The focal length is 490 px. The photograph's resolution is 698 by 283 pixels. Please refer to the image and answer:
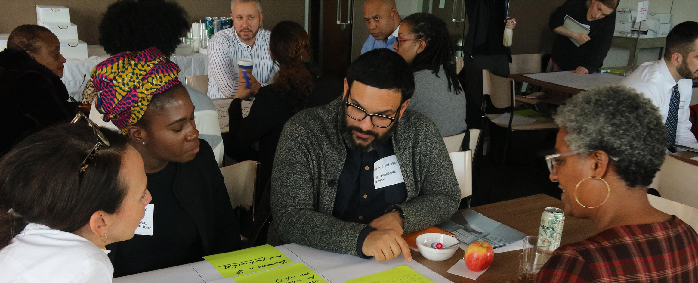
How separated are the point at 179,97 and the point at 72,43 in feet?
13.1

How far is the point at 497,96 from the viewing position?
14.1ft

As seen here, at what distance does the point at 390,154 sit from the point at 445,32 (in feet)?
4.53

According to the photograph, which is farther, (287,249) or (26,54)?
(26,54)

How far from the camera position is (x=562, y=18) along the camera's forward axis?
508 centimetres

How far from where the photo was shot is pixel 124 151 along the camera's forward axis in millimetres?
1100

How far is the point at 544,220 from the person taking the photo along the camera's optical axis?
1475 millimetres

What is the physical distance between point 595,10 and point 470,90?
55.9 inches

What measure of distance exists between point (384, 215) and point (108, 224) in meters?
0.89

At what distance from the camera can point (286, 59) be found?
2.88 metres

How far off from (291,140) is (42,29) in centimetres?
231

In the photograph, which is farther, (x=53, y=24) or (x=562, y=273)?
(x=53, y=24)

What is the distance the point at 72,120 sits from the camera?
1.13m

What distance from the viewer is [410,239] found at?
5.41 ft

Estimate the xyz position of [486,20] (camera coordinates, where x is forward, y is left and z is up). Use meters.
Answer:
(4.96, -1.39, 1.22)

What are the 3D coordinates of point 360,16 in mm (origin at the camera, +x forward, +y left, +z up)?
(7195, -165, 1837)

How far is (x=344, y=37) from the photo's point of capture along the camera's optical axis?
777 cm

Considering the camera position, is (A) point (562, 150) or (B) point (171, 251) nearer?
(A) point (562, 150)

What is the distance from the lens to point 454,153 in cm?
223

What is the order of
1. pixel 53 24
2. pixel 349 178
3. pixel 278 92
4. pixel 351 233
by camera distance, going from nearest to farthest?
pixel 351 233 → pixel 349 178 → pixel 278 92 → pixel 53 24

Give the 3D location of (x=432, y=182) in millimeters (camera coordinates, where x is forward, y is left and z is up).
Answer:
(1907, -324, -161)

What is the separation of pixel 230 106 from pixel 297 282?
6.29 ft

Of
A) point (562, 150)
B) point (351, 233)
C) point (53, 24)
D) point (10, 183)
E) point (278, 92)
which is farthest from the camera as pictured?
point (53, 24)
